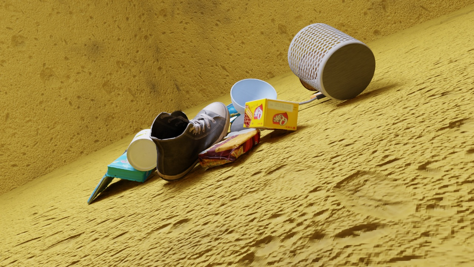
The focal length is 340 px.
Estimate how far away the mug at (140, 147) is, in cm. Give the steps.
Edges: (143, 129), (142, 171)
Actual size across the view ~ 10.3 cm
Size in the image = sqrt((143 - 142)**2 + (171 - 129)**2) = 42 px
Depth = focal length * actual size / size in the image = 340 * 10.3 / 42 = 83.4 cm
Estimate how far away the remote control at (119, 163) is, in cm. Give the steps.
Edges: (126, 149), (105, 176)
Actual size across the view ~ 9.6 cm
Size in the image = sqrt((126 - 105)**2 + (176 - 149)**2) = 34 px
Depth = focal length * actual size / size in the image = 340 * 9.6 / 34 = 96.0 cm
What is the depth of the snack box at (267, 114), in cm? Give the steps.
Edges: (244, 112), (297, 116)
Actual size across the view ~ 11.8 cm
Size in the image = sqrt((297 - 244)**2 + (116 - 112)**2) = 53 px
Depth = focal length * actual size / size in the image = 340 * 11.8 / 53 = 75.7 cm
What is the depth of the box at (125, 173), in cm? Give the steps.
Edges: (87, 203), (152, 169)
Actual size across the view ~ 19.9 cm
Size in the image = sqrt((152 - 87)**2 + (203 - 169)**2) = 73 px
Depth = focal length * actual size / size in the image = 340 * 19.9 / 73 = 92.7 cm
